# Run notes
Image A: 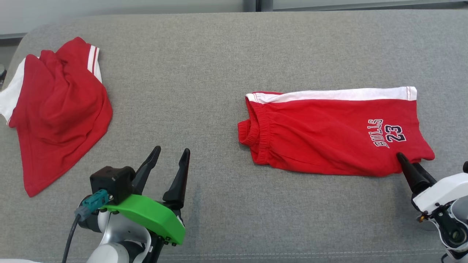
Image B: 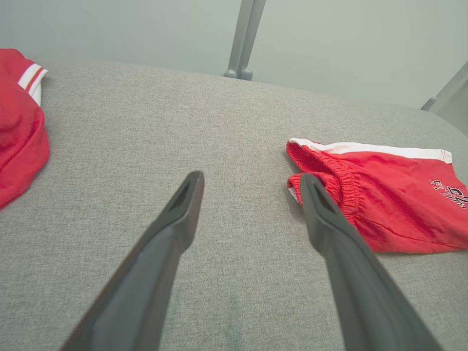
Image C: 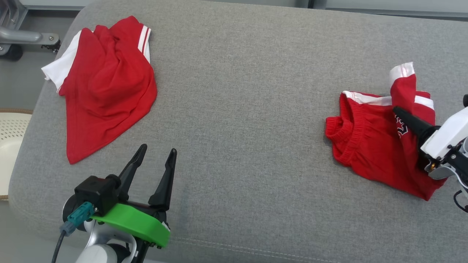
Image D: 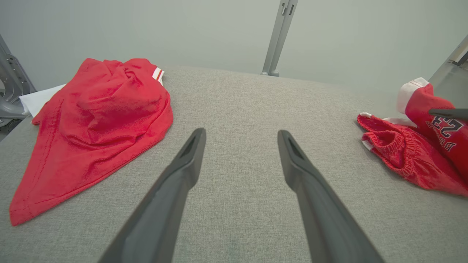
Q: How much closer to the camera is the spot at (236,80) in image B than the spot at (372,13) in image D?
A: 228 millimeters
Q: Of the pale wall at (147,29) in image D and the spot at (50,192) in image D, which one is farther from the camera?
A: The pale wall at (147,29) in image D
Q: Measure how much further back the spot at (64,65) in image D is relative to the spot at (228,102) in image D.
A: 295 millimeters
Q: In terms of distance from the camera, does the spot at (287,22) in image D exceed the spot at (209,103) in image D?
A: Yes
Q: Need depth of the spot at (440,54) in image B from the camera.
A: 818 millimeters
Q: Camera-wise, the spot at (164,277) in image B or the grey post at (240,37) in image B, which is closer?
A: The spot at (164,277) in image B
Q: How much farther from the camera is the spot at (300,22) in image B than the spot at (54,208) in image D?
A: 466 millimeters
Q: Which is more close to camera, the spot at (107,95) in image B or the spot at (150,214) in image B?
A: The spot at (150,214) in image B
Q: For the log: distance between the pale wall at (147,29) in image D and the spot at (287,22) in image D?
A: 497 millimeters
